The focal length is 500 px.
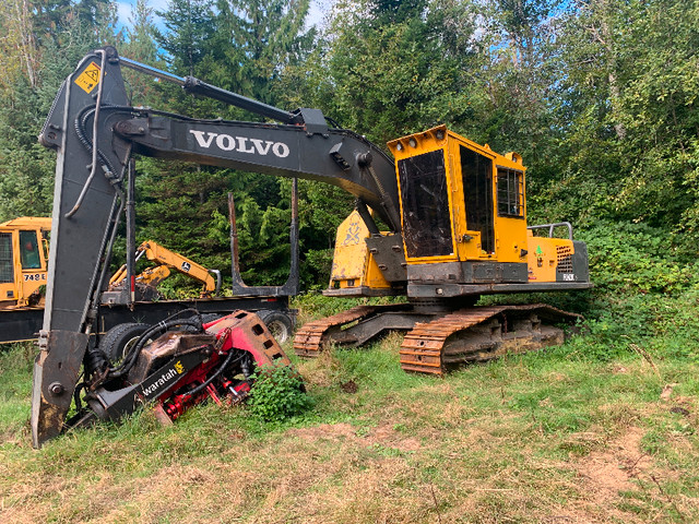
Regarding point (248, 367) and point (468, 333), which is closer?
point (248, 367)

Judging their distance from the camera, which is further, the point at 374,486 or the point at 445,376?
the point at 445,376

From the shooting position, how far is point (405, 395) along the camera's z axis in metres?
5.44

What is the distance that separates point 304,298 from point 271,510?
12965 millimetres

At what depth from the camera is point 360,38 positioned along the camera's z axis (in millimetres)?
17125

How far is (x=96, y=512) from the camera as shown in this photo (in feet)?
10.1

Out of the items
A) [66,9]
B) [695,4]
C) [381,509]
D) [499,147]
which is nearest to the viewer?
[381,509]

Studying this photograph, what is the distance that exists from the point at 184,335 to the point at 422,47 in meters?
15.7

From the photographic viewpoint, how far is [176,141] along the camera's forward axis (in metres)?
5.18

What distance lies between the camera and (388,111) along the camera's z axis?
15109 millimetres

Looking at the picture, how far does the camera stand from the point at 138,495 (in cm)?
327

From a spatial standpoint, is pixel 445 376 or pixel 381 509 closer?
pixel 381 509

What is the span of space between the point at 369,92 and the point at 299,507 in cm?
1439

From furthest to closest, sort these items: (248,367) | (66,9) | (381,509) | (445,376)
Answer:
(66,9) > (445,376) > (248,367) > (381,509)

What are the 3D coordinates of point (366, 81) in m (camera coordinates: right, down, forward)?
(0.55, -5.86, 16.17)

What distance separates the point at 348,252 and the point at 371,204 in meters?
1.36

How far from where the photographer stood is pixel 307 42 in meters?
22.7

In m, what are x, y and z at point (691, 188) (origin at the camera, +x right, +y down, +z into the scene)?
(6.71, -1.45, 9.77)

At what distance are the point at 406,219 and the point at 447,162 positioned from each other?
100 cm

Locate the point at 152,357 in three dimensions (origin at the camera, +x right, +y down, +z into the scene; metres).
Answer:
(-1.78, 0.86, 4.50)

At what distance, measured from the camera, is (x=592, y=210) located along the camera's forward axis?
12641 mm

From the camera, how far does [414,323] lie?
785 cm

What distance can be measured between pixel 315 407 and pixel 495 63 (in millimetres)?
15252
